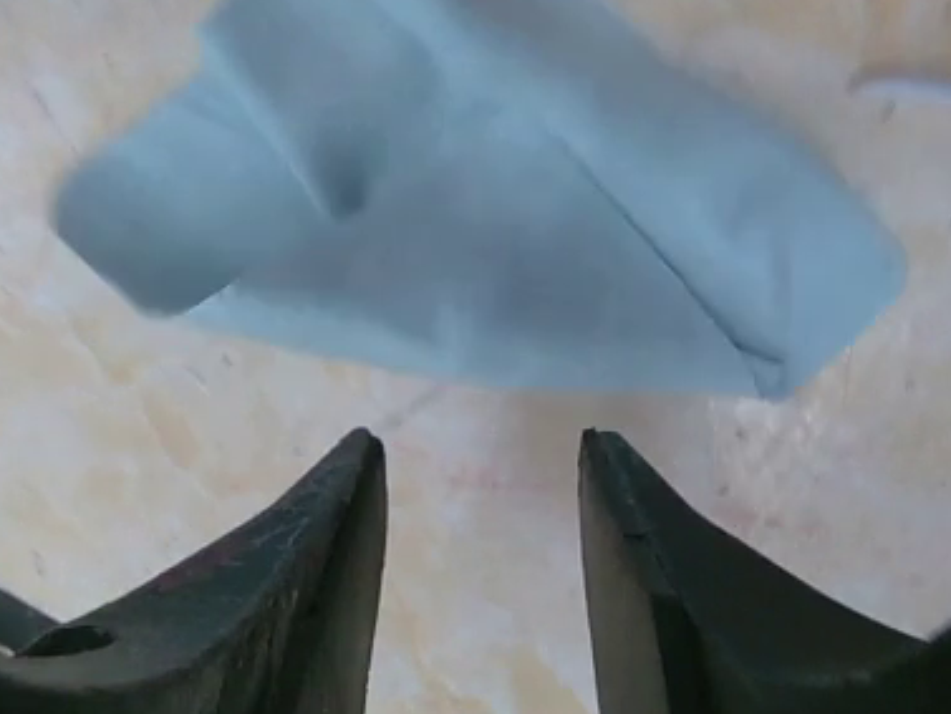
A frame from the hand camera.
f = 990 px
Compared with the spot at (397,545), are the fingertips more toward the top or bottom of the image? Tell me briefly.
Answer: The fingertips are closer to the top edge than the spot at (397,545).
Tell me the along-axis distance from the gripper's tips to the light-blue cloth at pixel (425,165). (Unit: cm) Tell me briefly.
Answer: That'd be 7.0 cm.
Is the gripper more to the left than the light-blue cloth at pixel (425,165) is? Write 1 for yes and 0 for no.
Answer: 0
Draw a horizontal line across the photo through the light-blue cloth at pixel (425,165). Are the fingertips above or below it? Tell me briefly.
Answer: In the photo, the fingertips are below the light-blue cloth at pixel (425,165).
